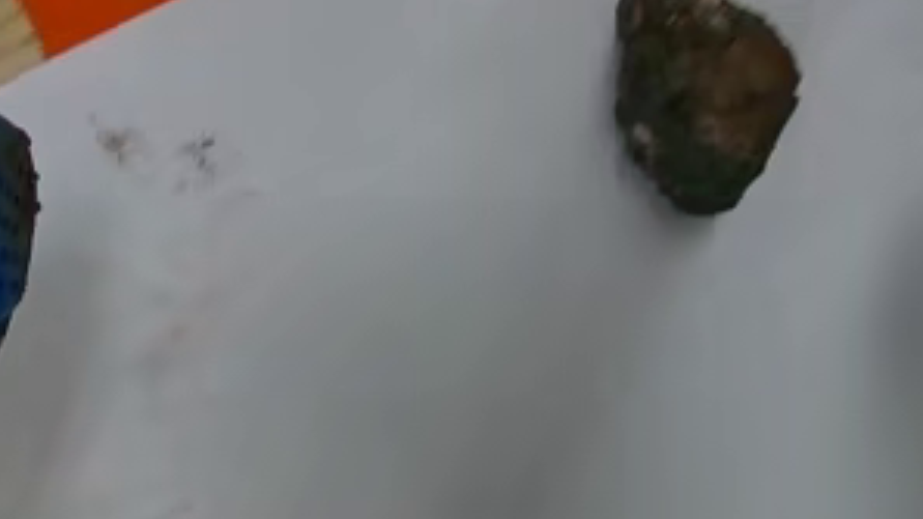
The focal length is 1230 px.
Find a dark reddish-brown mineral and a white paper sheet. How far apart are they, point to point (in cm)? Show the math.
Dark reddish-brown mineral: pixel (710, 76), depth ≈ 12.5 cm
White paper sheet: pixel (421, 511), depth ≈ 15.6 cm
Difference across the image ≈ 6.1 cm
Depth difference = 15.6 − 12.5 = 3.1 cm
Total distance = √(difference across the image² + depth difference²) = √(6.1² + 3.1²) = 6.8 cm
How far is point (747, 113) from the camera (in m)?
0.127
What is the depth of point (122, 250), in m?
0.149
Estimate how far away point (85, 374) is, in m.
0.152
